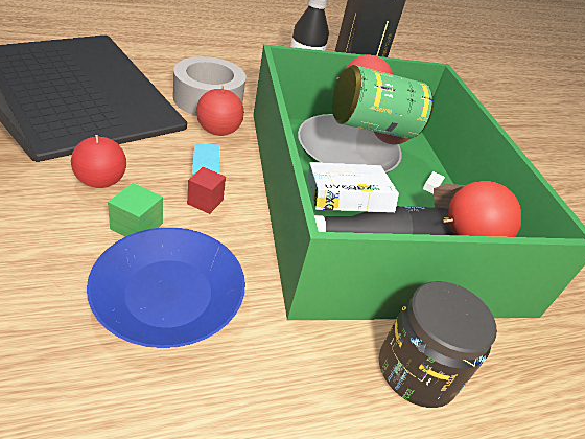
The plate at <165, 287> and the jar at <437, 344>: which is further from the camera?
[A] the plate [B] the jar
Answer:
[A]
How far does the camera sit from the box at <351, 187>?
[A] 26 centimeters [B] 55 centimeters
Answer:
[B]
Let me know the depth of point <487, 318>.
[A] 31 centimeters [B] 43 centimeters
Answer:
[B]
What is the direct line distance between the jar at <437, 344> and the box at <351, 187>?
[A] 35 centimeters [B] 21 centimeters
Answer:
[B]
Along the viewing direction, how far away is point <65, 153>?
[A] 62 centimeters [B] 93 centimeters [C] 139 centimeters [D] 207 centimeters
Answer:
[A]
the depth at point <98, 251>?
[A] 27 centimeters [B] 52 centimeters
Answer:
[B]
